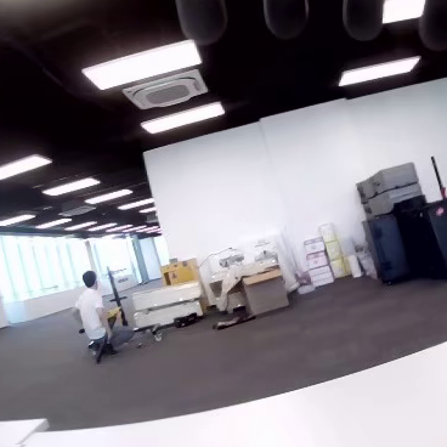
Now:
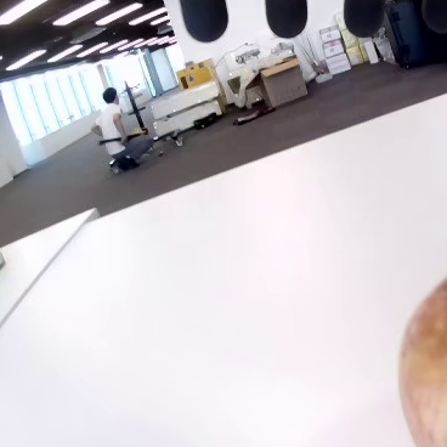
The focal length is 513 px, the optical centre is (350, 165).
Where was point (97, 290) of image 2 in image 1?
out of view
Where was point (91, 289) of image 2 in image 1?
out of view
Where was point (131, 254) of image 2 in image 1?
out of view
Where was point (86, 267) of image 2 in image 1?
out of view
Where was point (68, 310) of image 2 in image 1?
out of view
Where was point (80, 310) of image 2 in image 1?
out of view
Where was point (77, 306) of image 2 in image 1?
out of view
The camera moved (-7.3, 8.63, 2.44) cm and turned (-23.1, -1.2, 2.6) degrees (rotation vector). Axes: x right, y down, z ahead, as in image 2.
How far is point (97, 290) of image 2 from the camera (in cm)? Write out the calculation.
Match in image 1: out of view, so can't triangulate
Estimated depth ~ 40.4 cm
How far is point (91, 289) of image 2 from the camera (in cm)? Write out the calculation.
Match in image 1: out of view, so can't triangulate
Estimated depth ~ 41.0 cm
